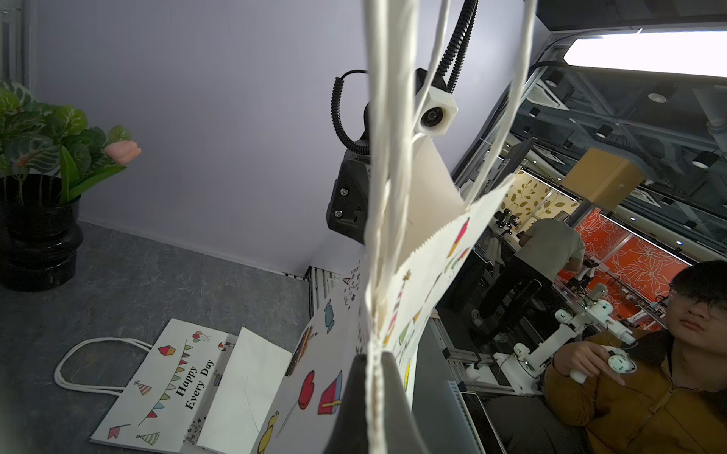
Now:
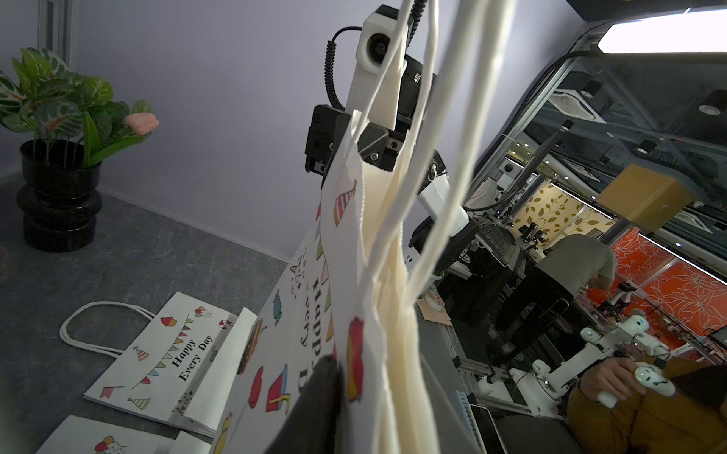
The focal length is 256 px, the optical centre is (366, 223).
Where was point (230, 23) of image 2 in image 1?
[207, 40]
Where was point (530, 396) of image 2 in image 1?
[512, 377]
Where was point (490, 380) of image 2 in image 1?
[476, 366]
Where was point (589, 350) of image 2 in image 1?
[562, 330]
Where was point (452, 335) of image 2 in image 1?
[440, 327]
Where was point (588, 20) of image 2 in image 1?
[553, 30]
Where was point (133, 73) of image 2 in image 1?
[103, 93]
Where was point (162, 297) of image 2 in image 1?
[156, 326]
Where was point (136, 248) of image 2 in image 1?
[123, 277]
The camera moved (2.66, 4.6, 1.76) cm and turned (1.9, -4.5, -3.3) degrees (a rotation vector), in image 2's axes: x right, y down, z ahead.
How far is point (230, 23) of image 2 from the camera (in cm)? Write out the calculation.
Same point in image 1: (207, 40)
Lens distortion: small, but non-square pixels can throw off triangulation
Depth ~ 54.8 cm
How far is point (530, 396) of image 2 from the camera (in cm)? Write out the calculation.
Same point in image 1: (512, 377)
Lens distortion: small, but non-square pixels can throw off triangulation
Depth ~ 86.4 cm
